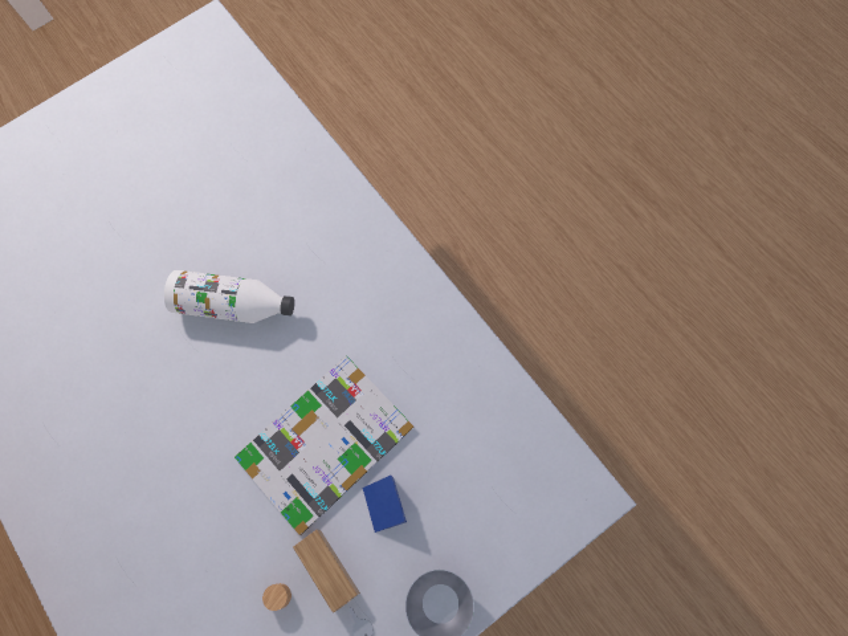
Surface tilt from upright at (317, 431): 90 deg
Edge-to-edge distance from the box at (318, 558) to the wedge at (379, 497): 61 millimetres
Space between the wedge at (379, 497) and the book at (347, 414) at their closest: 12 millimetres
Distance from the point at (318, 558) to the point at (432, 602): 167 millimetres
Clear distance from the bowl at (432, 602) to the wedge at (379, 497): 72 millimetres
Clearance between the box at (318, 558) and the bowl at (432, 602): 68 millimetres
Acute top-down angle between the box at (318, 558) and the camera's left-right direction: 54 deg
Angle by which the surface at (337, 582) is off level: 0 deg
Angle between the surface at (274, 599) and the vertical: 89 deg
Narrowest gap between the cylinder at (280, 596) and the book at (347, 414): 68 millimetres
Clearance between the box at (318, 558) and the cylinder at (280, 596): 38 millimetres
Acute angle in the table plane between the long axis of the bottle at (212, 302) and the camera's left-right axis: 9 deg
